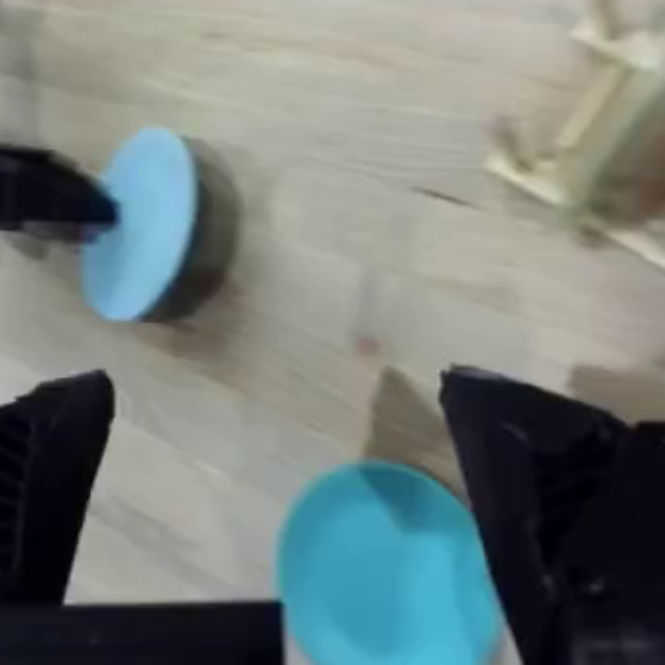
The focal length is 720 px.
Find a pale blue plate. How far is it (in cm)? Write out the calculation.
Pixel: (134, 256)
Opposite edges: (119, 319), (165, 130)
Size in the image = sqrt((165 - 119)^2 + (319 - 130)^2) = 195 px
True size ≈ 11.1 cm
Depth = focal length * true size / size in the image = 720 * 11.1 / 195 = 41.0 cm
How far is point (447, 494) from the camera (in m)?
0.347
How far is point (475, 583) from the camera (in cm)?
33.8
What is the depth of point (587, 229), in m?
0.330
